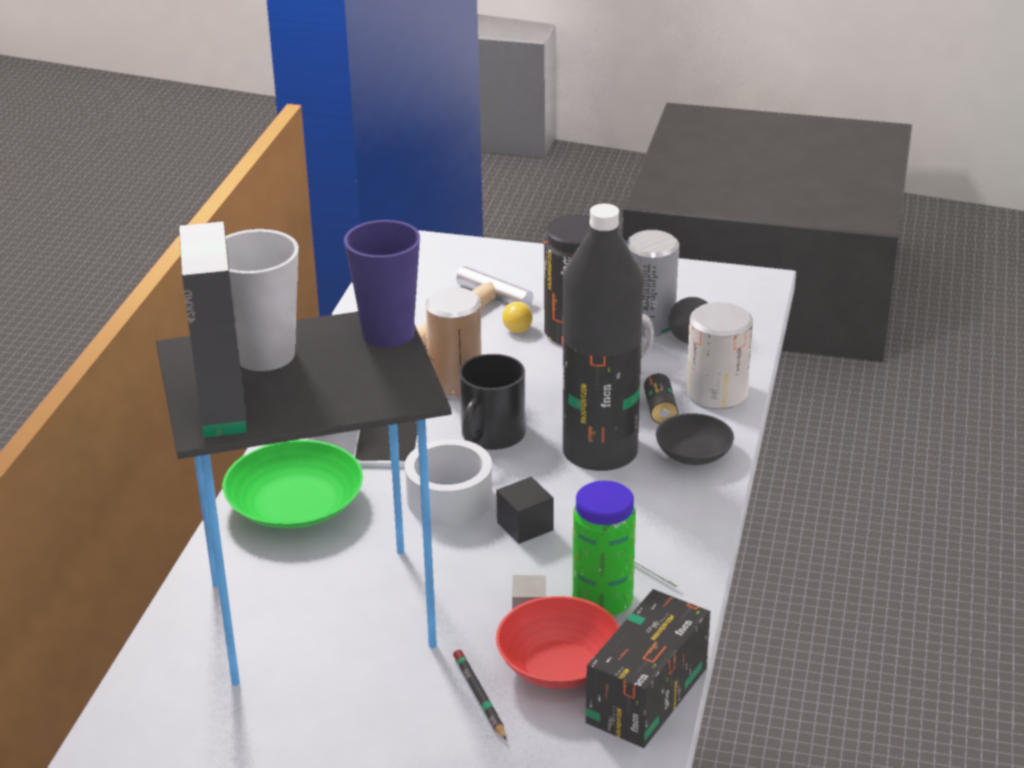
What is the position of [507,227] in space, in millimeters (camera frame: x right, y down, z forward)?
(-11, -390, 4382)

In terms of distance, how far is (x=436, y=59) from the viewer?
3.150 m

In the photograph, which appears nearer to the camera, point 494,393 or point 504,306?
point 494,393

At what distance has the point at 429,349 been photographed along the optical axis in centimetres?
211.0

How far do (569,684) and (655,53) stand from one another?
3.116m

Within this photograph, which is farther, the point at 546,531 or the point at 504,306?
the point at 504,306

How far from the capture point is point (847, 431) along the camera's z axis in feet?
11.912

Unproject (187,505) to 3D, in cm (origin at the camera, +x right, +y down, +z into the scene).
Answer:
(-40.7, 15.2, 220.4)

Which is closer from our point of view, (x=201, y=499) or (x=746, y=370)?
(x=201, y=499)

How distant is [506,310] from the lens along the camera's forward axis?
2238mm

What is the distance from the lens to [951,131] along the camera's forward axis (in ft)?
14.364

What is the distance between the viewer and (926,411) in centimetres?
368.7

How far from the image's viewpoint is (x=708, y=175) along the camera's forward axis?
3.912m

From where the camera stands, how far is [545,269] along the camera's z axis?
86.08 inches

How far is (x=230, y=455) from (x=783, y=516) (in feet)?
4.602

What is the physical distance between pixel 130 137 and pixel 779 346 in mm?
3029

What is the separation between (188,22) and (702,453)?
11.161 feet
